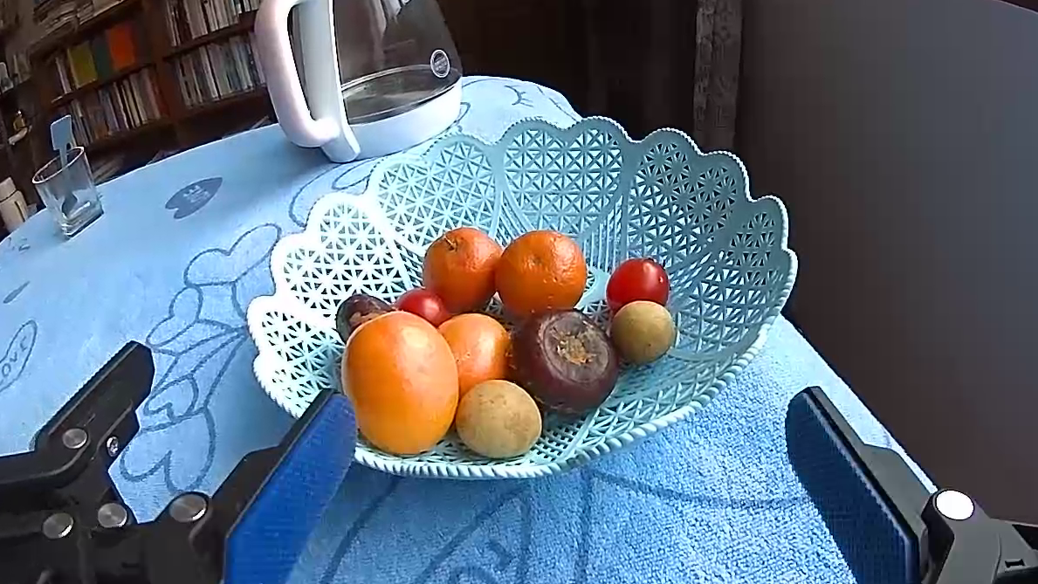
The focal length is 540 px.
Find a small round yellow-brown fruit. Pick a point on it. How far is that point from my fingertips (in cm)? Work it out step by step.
Where the fingertips would meet: pixel (570, 391), depth ≈ 12.9 cm
Small round yellow-brown fruit: pixel (496, 418), depth ≈ 15.7 cm
Ahead = object depth − fingertip depth = 15.7 − 12.9 = 2.8 cm
Right of the fingertips ≈ -2.2 cm
Down from the fingertips ≈ 1.7 cm
Straight-line distance = √(ahead² + right² + down²) = √(2.8² + (-2.2)² + 1.7²) = 3.9 cm
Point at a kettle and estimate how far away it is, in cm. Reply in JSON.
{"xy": [375, 83], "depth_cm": 40.6}
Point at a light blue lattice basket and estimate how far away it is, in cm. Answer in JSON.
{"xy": [676, 205], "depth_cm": 25.6}
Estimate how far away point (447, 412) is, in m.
0.15
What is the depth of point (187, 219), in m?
0.37
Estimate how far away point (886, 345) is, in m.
0.71
